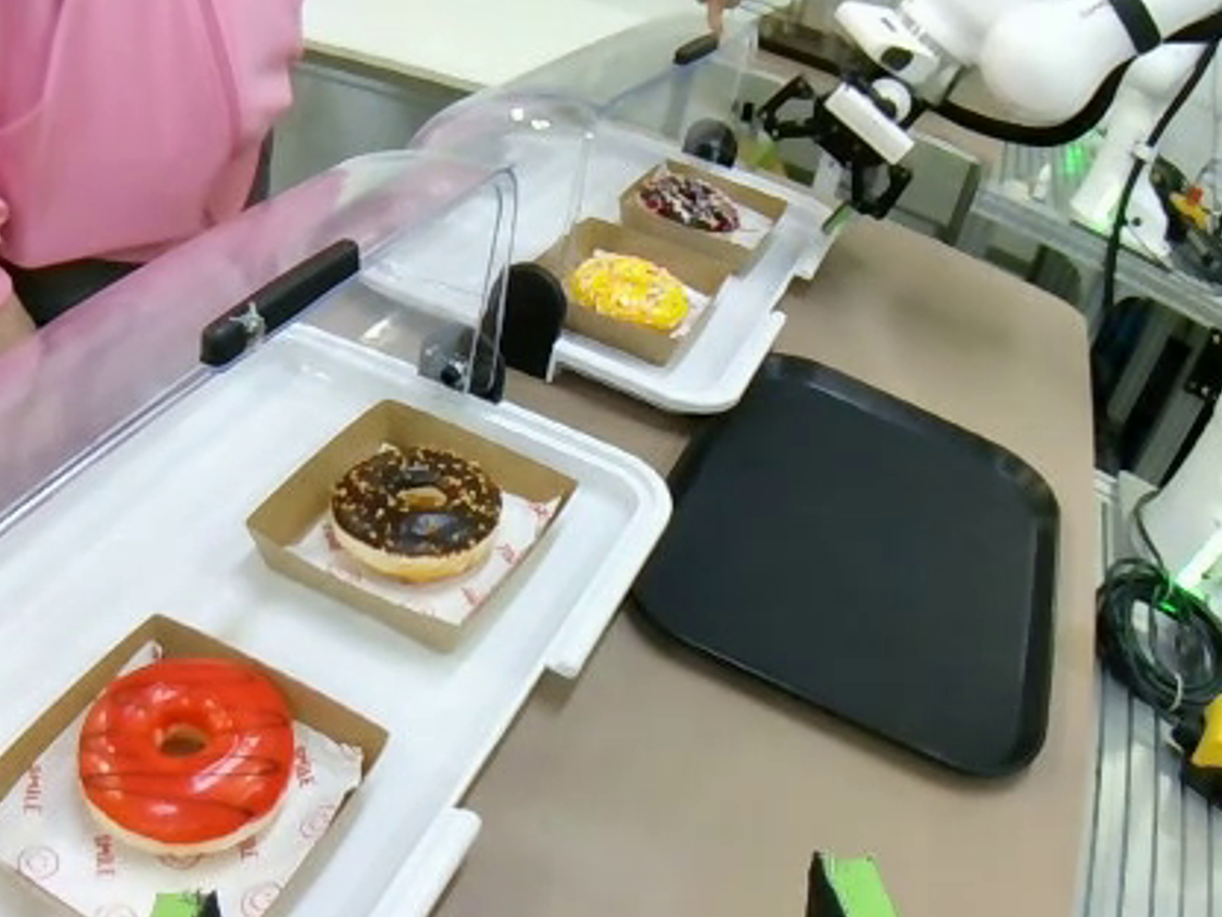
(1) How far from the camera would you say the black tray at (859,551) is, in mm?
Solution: Roughly 634 mm from the viewpoint.
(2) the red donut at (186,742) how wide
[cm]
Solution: My estimate is 8.9 cm.
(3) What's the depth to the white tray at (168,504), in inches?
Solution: About 22.7 in from the camera.
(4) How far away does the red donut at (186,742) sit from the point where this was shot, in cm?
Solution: That's 43.1 cm.
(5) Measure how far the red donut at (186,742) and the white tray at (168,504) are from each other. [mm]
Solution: About 193 mm, straight-line.
